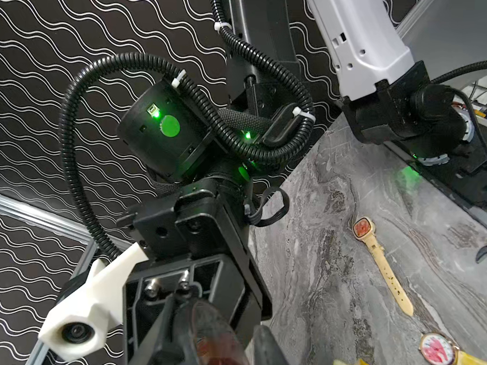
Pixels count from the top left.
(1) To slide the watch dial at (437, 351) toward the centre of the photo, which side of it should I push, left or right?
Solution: Right
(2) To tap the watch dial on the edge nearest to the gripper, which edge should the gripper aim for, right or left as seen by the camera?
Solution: Left
